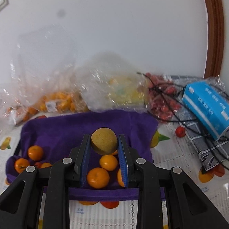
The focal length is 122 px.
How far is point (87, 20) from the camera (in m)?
0.318
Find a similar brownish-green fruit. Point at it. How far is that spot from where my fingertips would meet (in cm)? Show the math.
Where the fingertips would meet: pixel (105, 140), depth ≈ 12.9 cm
Similar brownish-green fruit: pixel (104, 143), depth ≈ 10.6 cm
Forward = object depth - fingertip depth = 10.6 - 12.9 = -2.3 cm
Right of the fingertips ≈ -0.1 cm
Down from the fingertips ≈ -0.4 cm
Straight-line distance = √(forward² + right² + down²) = √((-2.3)² + (-0.1)² + (-0.4)²) = 2.3 cm
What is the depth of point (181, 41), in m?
0.333
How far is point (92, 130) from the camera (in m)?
0.312
